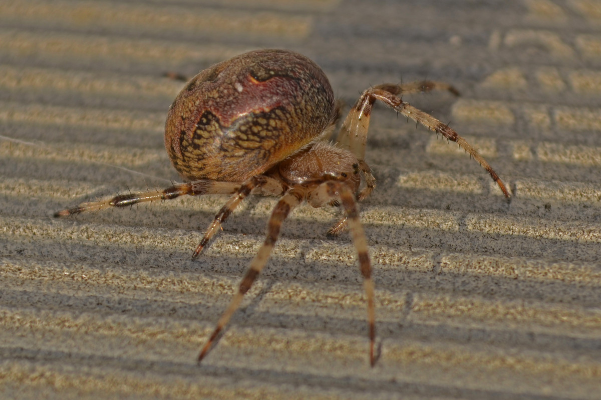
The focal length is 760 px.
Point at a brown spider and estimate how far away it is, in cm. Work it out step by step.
Pixel: (278, 150)
Opposite edges: (54, 215), (466, 143)
Apparent size = √((466 − 54)² + (215 − 143)²) = 418 px
Real size ≈ 3.0 cm
Distance = focal length × real size ÷ apparent size = 760 × 3.0 ÷ 418 = 5.5 cm
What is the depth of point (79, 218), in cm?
5.6
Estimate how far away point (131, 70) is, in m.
0.070
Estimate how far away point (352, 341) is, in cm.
4.8
